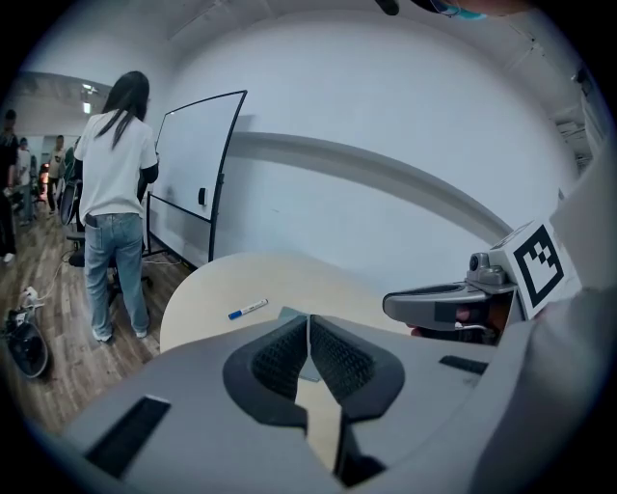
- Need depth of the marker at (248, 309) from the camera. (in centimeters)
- 45.8cm.
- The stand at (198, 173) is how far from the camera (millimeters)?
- 863mm.
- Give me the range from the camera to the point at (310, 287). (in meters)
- 0.711m.
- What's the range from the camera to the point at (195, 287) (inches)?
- 18.0in.
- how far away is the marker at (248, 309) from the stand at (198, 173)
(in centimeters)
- 105.4cm.
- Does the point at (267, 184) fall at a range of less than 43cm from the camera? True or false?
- False.
